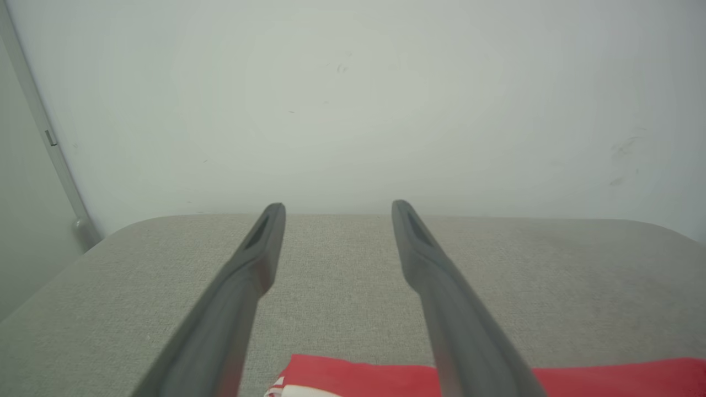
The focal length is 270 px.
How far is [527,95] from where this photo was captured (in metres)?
0.606

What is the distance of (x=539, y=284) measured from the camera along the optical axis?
34.4cm

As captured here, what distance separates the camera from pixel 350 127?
0.621 meters

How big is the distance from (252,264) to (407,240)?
46 millimetres

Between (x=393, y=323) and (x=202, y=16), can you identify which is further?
(x=202, y=16)

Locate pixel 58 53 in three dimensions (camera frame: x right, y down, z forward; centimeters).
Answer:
(-61.8, -28.3, 53.3)

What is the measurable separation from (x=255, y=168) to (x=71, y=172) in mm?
471

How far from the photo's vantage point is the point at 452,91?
0.596 m

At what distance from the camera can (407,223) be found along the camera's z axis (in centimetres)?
9.1

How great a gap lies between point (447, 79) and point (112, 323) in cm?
67.6

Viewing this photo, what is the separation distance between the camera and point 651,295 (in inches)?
13.07

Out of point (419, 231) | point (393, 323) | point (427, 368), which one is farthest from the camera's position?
point (393, 323)

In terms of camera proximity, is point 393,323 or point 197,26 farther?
point 197,26

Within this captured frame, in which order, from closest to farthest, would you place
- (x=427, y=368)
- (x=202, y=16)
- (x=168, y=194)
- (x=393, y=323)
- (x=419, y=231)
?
(x=419, y=231), (x=427, y=368), (x=393, y=323), (x=202, y=16), (x=168, y=194)

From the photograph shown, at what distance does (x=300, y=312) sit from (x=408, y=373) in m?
0.126

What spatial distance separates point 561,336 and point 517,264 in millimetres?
115

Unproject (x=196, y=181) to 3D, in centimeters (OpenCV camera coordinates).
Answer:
(-38.6, -1.6, 66.8)

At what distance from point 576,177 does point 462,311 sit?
2.807 feet

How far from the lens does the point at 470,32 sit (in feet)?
1.813

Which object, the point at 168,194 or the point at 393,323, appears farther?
the point at 168,194

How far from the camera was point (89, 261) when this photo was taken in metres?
0.381

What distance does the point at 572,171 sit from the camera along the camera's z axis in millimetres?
692

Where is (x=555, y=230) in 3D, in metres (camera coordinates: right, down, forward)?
(0.365, 0.077, 0.476)
